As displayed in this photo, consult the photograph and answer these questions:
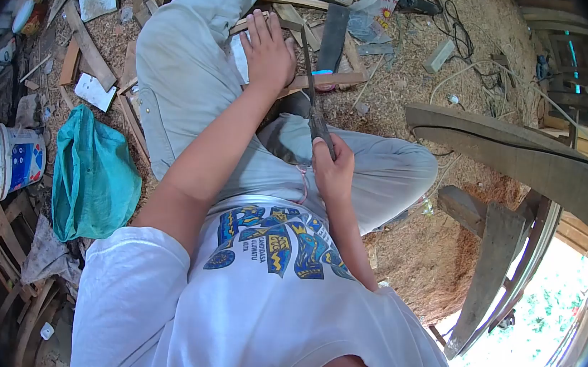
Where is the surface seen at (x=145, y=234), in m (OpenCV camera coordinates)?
(-0.137, 0.047, 0.165)

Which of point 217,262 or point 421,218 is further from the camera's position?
point 421,218

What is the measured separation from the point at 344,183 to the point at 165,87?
1.077ft

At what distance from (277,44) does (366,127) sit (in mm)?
479

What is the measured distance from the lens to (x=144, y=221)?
0.184m

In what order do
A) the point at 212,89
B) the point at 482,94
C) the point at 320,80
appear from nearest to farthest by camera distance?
the point at 212,89 < the point at 320,80 < the point at 482,94

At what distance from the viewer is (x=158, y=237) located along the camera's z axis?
0.172m

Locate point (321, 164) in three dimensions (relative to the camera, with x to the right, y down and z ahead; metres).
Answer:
(0.042, -0.029, 0.337)

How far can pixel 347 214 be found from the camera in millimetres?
363

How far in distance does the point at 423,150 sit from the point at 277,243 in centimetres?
48.3

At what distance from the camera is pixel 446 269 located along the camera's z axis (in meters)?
1.120

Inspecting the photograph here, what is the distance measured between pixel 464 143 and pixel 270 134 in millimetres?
555

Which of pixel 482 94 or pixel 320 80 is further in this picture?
pixel 482 94

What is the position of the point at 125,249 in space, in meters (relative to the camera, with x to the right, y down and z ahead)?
(-0.149, 0.058, 0.145)

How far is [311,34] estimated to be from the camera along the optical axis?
582mm

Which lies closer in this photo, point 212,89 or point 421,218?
point 212,89

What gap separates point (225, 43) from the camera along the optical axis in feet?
1.232

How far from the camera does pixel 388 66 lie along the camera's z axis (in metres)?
0.635

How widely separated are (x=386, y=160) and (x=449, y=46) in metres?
0.584

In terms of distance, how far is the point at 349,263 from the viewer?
372mm

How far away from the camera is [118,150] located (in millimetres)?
518

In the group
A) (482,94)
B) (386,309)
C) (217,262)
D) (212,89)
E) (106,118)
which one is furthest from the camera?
(482,94)

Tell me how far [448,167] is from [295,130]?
2.408 feet
